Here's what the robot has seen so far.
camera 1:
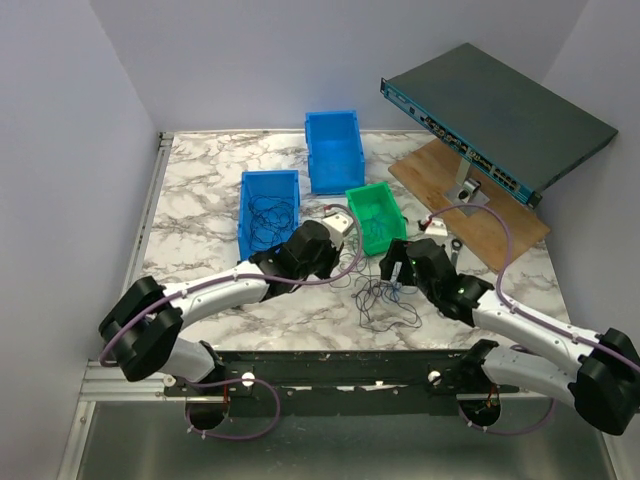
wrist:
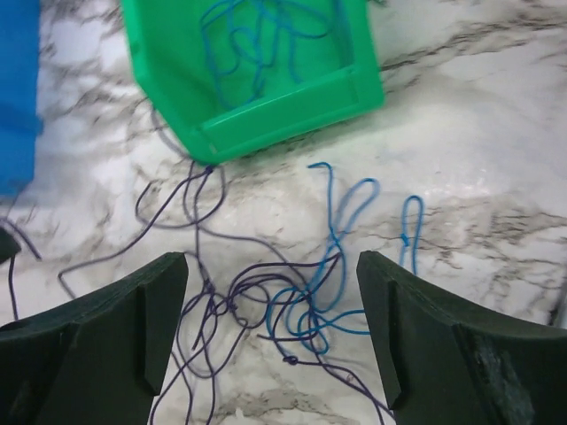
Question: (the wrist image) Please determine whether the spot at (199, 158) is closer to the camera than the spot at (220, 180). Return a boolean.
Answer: true

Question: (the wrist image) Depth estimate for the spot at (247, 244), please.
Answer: It's about 24.2 centimeters away.

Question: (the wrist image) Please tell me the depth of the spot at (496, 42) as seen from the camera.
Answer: That's 20.6 centimeters.

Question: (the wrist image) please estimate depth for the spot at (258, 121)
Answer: About 20.2 centimeters from the camera.

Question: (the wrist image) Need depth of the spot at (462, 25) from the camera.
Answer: Maybe 21.1 centimeters.

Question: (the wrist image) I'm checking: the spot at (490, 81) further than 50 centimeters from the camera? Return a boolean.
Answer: false

